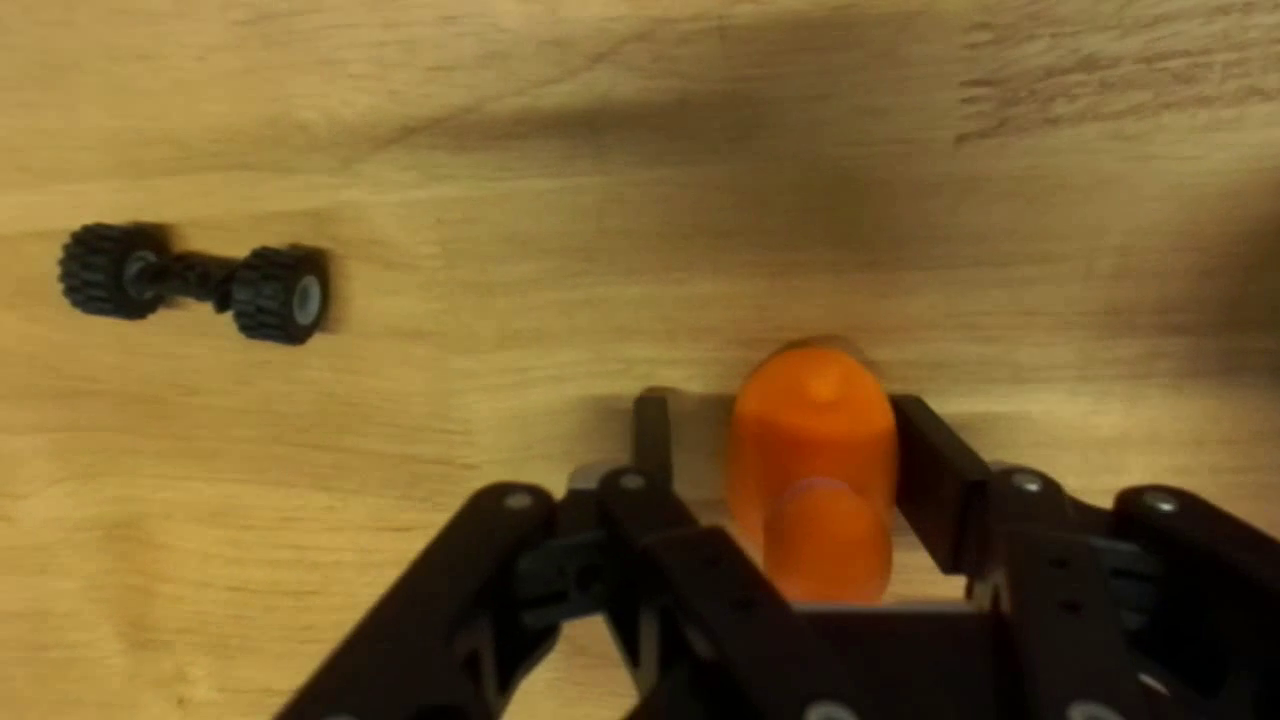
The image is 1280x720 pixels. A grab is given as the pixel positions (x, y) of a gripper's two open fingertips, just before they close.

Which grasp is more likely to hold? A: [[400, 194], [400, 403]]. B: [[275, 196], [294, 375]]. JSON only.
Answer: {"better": "B", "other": "misses"}

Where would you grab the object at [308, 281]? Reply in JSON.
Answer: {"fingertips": [[290, 155], [290, 407]]}

